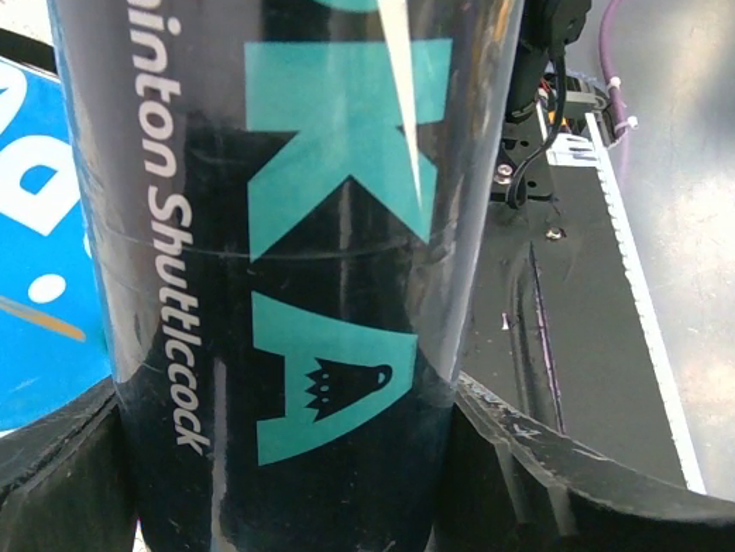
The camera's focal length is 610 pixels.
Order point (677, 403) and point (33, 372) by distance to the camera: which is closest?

point (33, 372)

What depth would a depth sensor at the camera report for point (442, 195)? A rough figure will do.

3 inches

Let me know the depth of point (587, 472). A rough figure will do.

3 inches

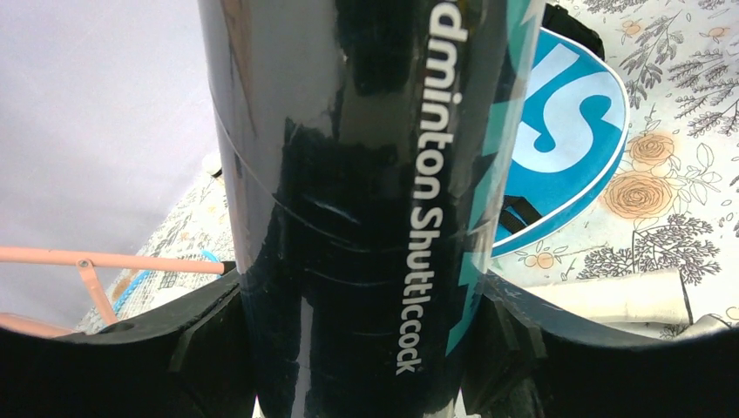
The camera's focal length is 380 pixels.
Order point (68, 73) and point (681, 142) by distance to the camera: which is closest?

point (681, 142)

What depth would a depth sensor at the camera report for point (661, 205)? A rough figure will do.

10 inches

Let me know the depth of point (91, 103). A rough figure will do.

21 inches

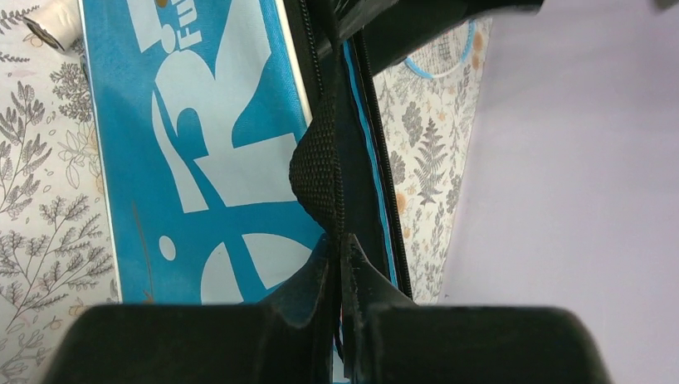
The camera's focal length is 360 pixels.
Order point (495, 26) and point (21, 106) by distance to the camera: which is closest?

point (21, 106)

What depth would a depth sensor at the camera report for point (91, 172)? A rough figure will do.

13 inches

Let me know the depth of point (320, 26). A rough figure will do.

6 inches

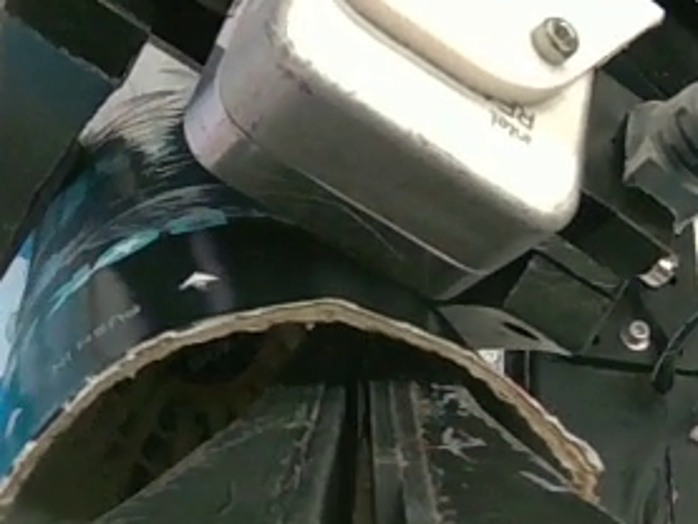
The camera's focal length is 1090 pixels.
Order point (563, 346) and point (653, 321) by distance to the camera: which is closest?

point (563, 346)

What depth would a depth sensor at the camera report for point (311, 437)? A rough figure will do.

4 inches

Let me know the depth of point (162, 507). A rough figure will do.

3 inches

